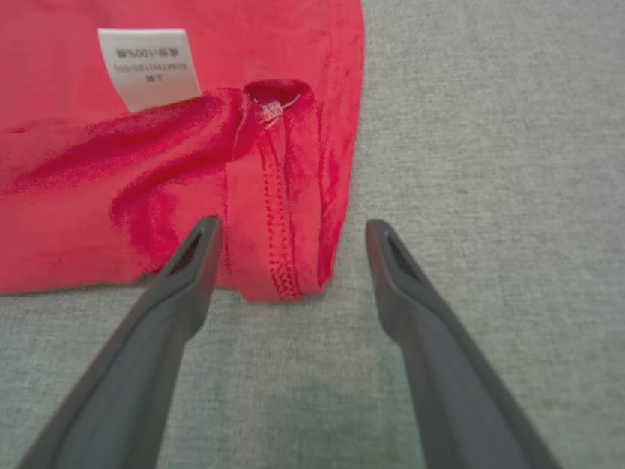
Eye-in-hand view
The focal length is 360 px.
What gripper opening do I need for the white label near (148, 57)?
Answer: 2.6 centimeters
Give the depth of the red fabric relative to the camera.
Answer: 15.1 centimeters
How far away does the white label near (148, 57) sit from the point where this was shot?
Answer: 10.8 centimeters
